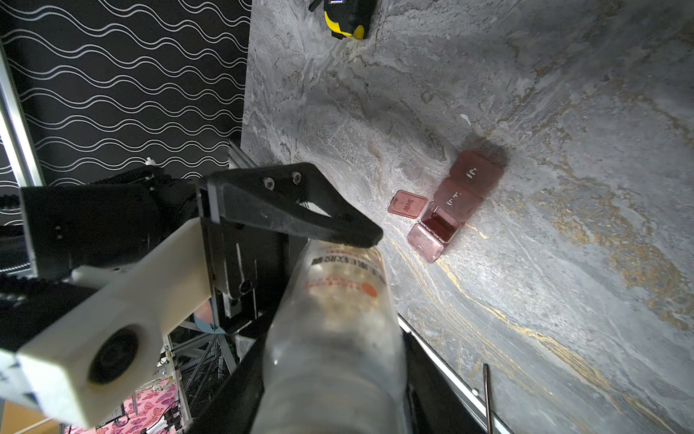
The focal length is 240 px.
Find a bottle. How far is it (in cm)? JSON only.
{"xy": [333, 359], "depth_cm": 6.6}
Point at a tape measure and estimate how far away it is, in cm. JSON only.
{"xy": [348, 14], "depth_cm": 29.4}
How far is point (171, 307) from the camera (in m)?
0.126
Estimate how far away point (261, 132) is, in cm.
55.8
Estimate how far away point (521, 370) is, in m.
0.237
